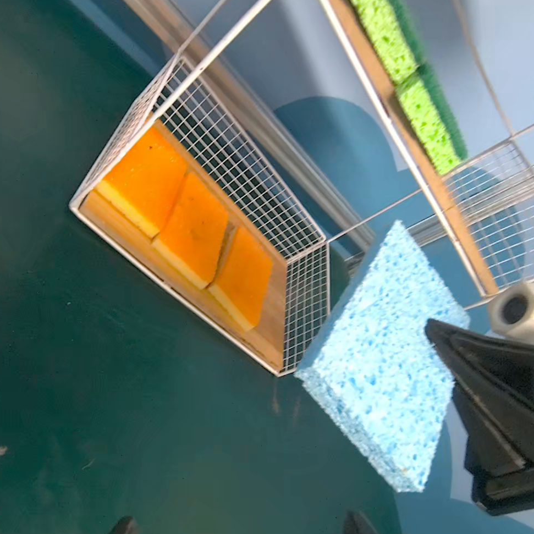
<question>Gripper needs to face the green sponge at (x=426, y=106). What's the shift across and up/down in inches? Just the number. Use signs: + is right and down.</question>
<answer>(4.4, -3.3)</answer>
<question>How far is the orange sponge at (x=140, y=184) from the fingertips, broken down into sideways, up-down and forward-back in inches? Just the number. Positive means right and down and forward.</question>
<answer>(-3.7, -0.9, 11.2)</answer>
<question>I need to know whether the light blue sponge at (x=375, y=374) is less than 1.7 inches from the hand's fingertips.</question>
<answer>No</answer>
